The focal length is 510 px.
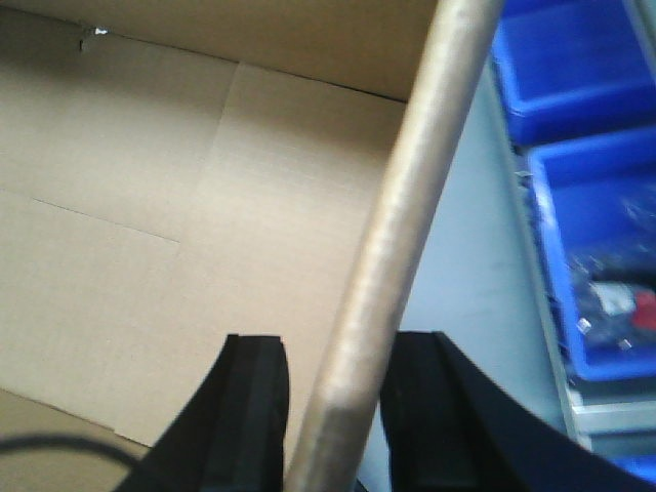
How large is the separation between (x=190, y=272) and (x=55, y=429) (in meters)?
0.14

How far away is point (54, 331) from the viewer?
13.64 inches

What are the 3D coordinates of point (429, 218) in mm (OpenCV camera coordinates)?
(22, -2, 108)

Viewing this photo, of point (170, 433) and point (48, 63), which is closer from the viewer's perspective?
point (170, 433)

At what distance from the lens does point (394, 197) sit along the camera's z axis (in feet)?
0.35

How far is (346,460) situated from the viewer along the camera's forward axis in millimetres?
96

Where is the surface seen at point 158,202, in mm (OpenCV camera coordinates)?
(-106, -16, 319)

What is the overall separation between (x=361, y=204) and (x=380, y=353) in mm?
231

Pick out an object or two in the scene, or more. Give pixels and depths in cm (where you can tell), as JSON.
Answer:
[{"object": "pale metal rack", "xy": [615, 415]}, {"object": "open corrugated carton", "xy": [154, 226], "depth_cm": 32.9}]

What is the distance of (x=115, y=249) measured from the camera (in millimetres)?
340

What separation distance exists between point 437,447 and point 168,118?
0.30 meters

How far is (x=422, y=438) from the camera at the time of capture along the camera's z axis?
8.3 cm

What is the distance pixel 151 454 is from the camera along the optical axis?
0.08m

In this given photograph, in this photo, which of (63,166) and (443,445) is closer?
(443,445)

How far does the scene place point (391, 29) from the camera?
232mm

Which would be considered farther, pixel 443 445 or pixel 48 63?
pixel 48 63

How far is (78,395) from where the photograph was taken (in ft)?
1.11

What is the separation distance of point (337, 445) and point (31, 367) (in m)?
0.33
